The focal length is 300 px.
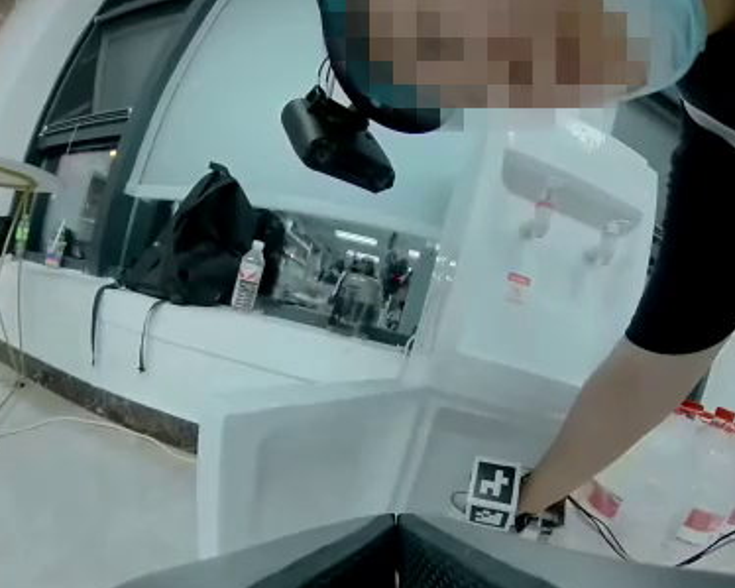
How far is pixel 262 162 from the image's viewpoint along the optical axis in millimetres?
1158

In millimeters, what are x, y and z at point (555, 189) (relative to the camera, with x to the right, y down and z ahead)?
(276, -171, 406)

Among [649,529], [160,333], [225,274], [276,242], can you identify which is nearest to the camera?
[649,529]

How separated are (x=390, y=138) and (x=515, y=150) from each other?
0.84m

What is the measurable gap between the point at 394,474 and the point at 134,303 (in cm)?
83.4

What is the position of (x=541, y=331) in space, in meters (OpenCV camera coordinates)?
(0.264, 0.047, 0.406)

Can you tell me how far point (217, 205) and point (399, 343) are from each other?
0.75 m

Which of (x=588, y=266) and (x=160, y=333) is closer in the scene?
(x=588, y=266)

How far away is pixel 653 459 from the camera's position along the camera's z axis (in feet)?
1.31

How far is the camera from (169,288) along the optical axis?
754 mm

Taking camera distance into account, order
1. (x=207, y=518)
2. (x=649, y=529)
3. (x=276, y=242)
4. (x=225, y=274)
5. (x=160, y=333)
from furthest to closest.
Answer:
(x=276, y=242) → (x=225, y=274) → (x=160, y=333) → (x=649, y=529) → (x=207, y=518)

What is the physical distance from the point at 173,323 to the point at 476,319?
0.76 m

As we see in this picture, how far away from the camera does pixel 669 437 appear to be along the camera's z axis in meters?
0.41

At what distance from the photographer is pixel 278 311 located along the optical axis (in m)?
1.06

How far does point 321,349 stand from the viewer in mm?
722

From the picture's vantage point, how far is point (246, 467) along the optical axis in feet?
0.60

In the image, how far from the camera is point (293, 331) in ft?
2.39

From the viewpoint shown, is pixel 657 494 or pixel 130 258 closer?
pixel 657 494

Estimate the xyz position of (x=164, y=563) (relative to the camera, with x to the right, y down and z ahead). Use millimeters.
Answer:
(-404, 466, 349)

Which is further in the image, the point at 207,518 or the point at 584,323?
the point at 584,323

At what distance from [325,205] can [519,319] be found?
914 mm

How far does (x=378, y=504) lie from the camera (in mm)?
383

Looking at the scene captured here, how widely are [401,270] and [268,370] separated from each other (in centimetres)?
63.7
